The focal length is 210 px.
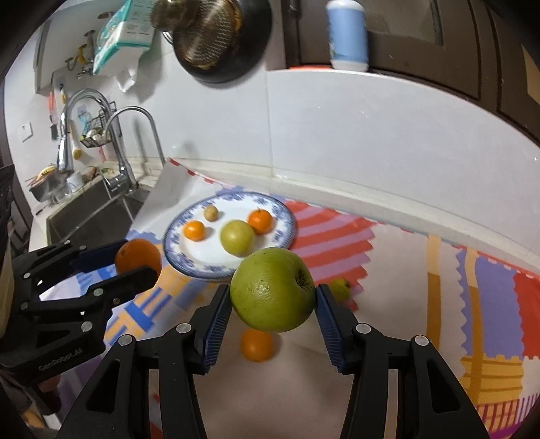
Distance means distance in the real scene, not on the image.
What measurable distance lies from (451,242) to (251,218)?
1.140 feet

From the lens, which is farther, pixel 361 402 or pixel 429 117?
pixel 429 117

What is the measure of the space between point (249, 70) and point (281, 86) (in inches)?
2.67

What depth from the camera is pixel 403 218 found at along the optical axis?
29.6cm

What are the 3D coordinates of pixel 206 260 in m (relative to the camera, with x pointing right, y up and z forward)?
(-0.097, -0.041, 0.291)

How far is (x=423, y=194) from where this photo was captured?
268mm

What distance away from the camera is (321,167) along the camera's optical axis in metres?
0.339

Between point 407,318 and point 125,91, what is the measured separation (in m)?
0.782

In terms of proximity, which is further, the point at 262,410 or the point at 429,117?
the point at 429,117

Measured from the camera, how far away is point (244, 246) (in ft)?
0.900

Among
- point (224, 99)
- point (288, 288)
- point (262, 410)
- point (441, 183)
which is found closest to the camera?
point (288, 288)

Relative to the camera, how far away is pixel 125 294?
107 mm

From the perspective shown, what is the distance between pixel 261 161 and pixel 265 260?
0.325m

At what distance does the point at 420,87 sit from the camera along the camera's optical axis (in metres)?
0.175

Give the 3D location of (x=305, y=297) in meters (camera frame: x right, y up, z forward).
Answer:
(0.017, -0.033, 0.101)

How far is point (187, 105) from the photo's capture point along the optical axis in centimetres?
38.1

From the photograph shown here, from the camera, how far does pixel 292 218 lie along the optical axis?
0.339 meters

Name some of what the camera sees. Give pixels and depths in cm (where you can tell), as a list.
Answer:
- bottle (348, 34)
- hanging pan (216, 37)
- blue-rimmed plate (179, 252): 29.9 cm
- white tiled wall (338, 135): 28.9 cm
- sink (91, 220)
- big green apple (272, 290): 9.7 cm
